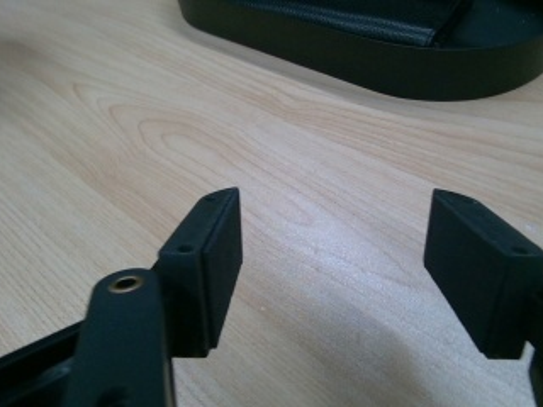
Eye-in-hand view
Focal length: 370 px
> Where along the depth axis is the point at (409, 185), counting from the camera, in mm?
Close to 160 millimetres.
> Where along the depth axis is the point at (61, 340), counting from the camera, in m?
It's roughly 0.068 metres from the lens.
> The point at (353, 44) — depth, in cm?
Roughly 19.5 centimetres from the viewpoint.
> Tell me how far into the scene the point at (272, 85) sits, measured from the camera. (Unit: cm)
The camera is 22.4 centimetres from the point at (272, 85).
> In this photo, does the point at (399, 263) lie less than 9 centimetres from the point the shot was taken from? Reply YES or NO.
NO
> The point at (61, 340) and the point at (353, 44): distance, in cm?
Roughly 18.6 centimetres in a straight line.
